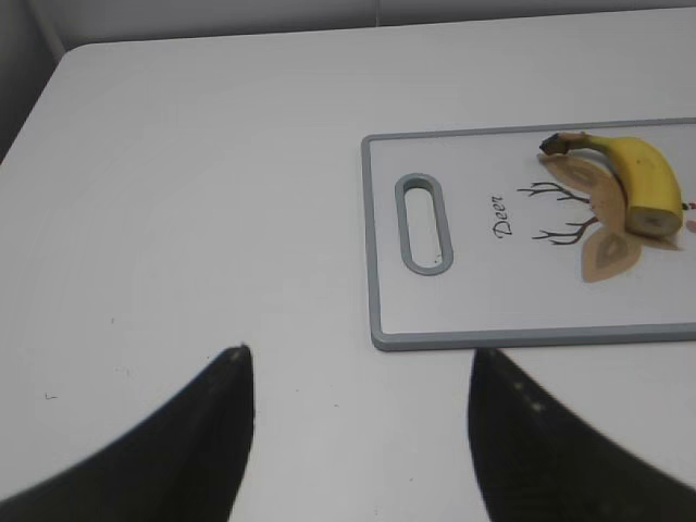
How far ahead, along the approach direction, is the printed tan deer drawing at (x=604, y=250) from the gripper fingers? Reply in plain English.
Still 28.4 cm.
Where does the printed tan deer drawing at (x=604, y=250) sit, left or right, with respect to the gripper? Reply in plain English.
Right, judging by the image.
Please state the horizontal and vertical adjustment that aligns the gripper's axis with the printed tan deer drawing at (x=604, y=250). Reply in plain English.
Move the gripper 19.0 cm right and 7.6 cm down.
